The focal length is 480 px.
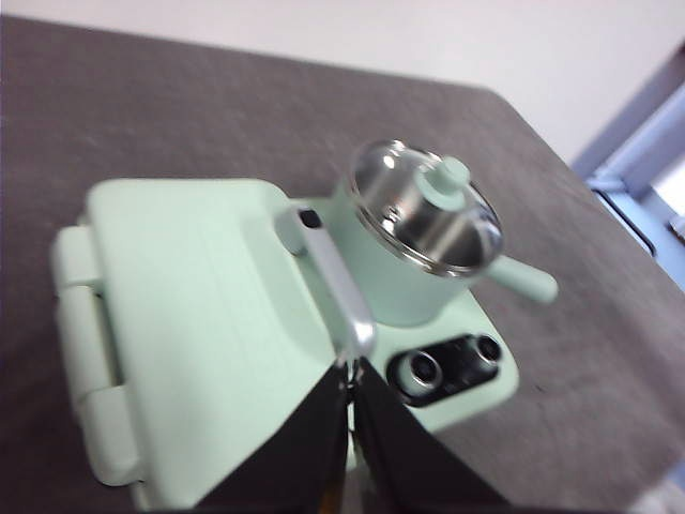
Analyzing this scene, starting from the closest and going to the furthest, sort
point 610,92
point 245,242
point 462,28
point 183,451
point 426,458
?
1. point 426,458
2. point 183,451
3. point 245,242
4. point 462,28
5. point 610,92

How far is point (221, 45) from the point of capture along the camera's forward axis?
0.743m

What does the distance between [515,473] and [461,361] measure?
0.410 feet

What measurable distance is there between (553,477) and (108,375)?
1.381 ft

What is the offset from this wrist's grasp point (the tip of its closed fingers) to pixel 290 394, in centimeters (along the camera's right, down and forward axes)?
(-4.0, 6.0, 19.5)

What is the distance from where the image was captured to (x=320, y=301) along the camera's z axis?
0.371 meters

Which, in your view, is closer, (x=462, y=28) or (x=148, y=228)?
(x=148, y=228)

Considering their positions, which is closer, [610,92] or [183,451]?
[183,451]

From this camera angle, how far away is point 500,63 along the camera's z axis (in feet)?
3.630

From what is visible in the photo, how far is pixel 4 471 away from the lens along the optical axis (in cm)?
30.4

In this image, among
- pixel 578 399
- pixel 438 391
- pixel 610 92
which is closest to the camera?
pixel 438 391

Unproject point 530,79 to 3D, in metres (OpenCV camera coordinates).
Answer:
(0.444, -0.440, 1.210)

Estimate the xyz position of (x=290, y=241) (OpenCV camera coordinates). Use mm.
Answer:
(-49, -13, 391)

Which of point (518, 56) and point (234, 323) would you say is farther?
point (518, 56)

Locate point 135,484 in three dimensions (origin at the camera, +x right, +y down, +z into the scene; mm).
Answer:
(-125, 132, 283)

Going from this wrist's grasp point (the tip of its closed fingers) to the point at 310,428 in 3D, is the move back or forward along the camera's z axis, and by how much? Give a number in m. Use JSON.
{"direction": "back", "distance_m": 0.036}

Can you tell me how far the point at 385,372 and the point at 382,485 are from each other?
33.1 cm

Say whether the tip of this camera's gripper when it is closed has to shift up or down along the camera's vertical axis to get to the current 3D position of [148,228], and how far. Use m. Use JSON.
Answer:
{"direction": "up", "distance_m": 0.051}

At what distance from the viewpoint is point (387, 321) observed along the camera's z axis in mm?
436

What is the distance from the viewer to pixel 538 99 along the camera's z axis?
4.271ft

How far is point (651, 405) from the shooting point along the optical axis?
0.624 metres

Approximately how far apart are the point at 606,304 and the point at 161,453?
0.676 m

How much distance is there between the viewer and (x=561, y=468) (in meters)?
0.495

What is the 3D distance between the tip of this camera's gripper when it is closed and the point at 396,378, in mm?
288

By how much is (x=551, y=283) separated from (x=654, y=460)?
26.6 centimetres

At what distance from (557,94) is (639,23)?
9.86 inches

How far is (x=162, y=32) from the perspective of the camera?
0.687 meters
